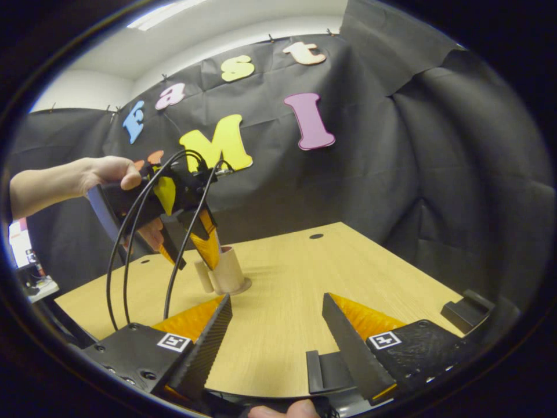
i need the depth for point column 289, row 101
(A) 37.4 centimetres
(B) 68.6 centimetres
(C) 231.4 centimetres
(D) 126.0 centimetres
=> B
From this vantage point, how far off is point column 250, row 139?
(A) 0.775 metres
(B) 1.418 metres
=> A
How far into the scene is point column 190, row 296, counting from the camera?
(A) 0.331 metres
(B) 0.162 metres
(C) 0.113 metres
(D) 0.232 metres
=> A
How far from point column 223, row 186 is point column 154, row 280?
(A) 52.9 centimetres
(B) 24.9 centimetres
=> A
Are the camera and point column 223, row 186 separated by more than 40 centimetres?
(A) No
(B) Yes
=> B
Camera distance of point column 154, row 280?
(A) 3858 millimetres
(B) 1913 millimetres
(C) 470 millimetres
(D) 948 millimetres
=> C
